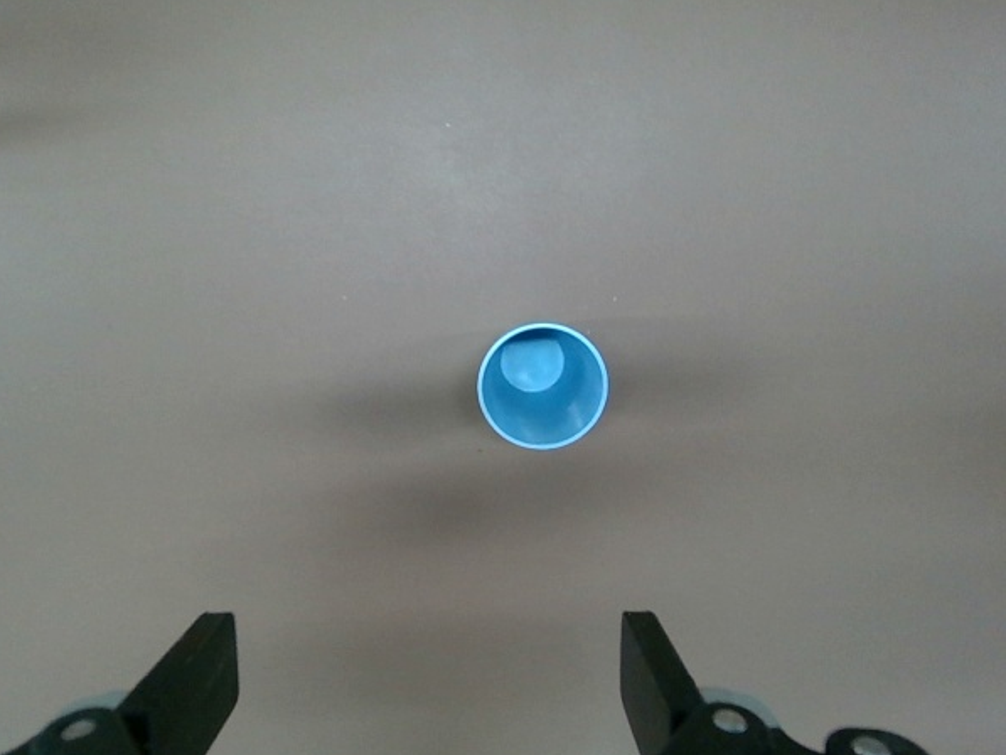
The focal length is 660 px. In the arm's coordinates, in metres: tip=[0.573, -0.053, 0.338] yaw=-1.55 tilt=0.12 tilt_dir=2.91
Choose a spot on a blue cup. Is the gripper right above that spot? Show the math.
Blue cup: at (543, 380)
Where the gripper would land: (471, 373)
Error right in the image ~ 0.054 m
Error up in the image ~ -0.006 m
Image right, in the arm's axes = (cos(yaw), sin(yaw)) = (cos(-1.55), sin(-1.55)) = (0.021, -1.000)
Image up, in the arm's axes = (-sin(yaw), cos(yaw)) = (1.000, 0.021)
Move = error right * image right + error up * image up = 0.054 * (0.021, -1.000) + (-0.006) * (1.000, 0.021) = (-0.005, -0.054) m
Target = tip + move = (0.573, -0.053) + (-0.005, -0.054) = (0.568, -0.107) m
Length of the move = sqrt((-0.005)**2 + (-0.054)**2) = 0.054 m
Lined up (within 0.02 m)? 0.054 >= 0.02, so no
